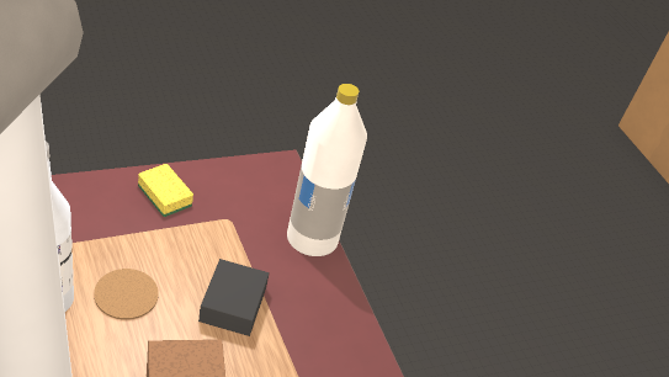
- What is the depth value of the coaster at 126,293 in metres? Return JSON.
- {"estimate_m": 1.29}
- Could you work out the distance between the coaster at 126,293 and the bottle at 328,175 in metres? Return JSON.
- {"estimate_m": 0.36}
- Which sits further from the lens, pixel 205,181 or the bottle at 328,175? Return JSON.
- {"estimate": "pixel 205,181"}
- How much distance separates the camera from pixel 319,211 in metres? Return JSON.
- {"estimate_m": 1.36}
